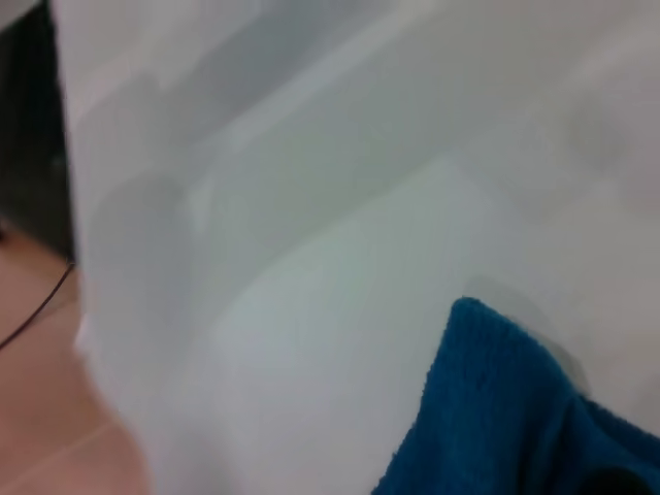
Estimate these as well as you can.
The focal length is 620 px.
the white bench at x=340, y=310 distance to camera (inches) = 9.6
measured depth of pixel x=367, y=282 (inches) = 9.6
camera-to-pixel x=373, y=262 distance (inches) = 9.7
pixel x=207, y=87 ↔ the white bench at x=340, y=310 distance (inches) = 5.4
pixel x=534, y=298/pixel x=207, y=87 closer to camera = pixel x=534, y=298
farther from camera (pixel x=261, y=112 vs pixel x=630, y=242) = pixel x=261, y=112
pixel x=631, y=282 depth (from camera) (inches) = 8.1
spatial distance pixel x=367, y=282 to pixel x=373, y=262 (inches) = 0.3
